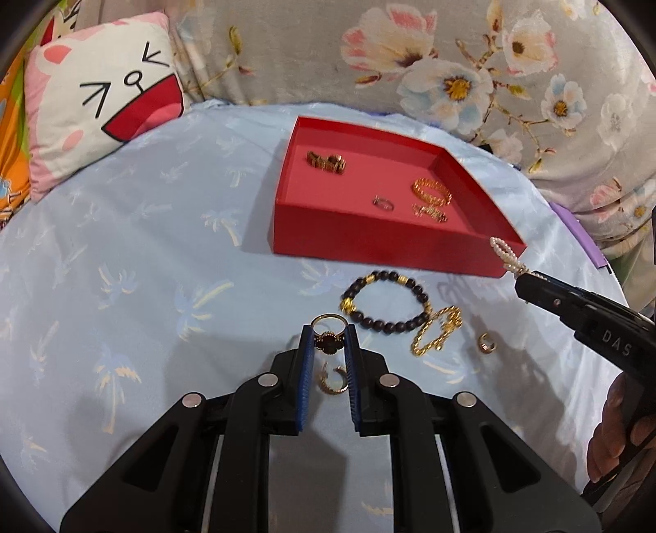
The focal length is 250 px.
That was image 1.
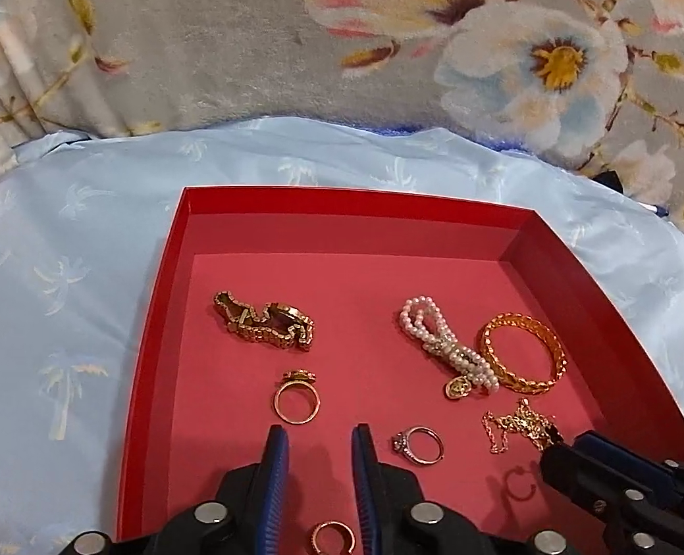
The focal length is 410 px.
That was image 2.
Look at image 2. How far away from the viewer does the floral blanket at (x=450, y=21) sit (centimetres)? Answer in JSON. {"value_cm": 32.3}
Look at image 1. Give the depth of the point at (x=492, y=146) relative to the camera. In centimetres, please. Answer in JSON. {"value_cm": 50.2}
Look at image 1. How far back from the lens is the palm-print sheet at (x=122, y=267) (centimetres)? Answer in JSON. {"value_cm": 15.5}
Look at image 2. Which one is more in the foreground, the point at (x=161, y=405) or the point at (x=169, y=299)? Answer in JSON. {"value": "point at (x=161, y=405)"}
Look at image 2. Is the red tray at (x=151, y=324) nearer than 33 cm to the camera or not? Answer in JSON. {"value": true}
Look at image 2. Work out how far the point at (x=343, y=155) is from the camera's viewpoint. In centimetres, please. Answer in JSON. {"value_cm": 34.0}
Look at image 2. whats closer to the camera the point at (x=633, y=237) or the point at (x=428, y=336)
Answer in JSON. {"value": "point at (x=428, y=336)"}
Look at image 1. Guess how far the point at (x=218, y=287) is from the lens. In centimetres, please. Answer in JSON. {"value_cm": 16.5}
